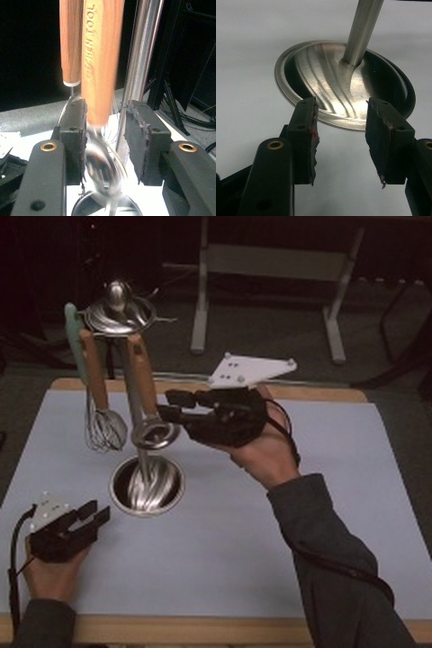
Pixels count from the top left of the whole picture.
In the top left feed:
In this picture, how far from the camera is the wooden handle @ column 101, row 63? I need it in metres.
The camera sees the wooden handle @ column 101, row 63 at a depth of 0.098 metres.
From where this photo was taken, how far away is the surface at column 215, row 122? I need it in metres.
The depth of the surface at column 215, row 122 is 1.636 metres.
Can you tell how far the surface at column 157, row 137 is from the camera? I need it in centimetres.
The camera sees the surface at column 157, row 137 at a depth of 7.5 centimetres.
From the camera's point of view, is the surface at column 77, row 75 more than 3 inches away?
yep
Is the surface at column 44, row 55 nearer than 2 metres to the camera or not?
yep
